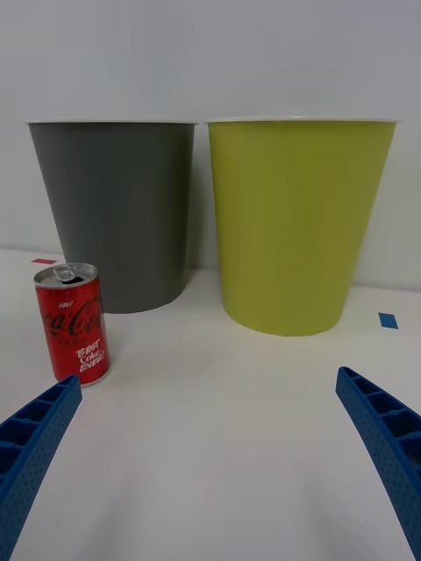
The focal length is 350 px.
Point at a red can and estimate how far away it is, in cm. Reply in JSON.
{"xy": [74, 322], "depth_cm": 28.5}
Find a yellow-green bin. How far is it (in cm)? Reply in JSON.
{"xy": [298, 219], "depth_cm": 33.2}
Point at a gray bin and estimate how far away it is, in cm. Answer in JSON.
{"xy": [115, 210], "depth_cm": 38.1}
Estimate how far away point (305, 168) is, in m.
0.306
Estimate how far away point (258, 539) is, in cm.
19.9
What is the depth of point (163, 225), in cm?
41.5
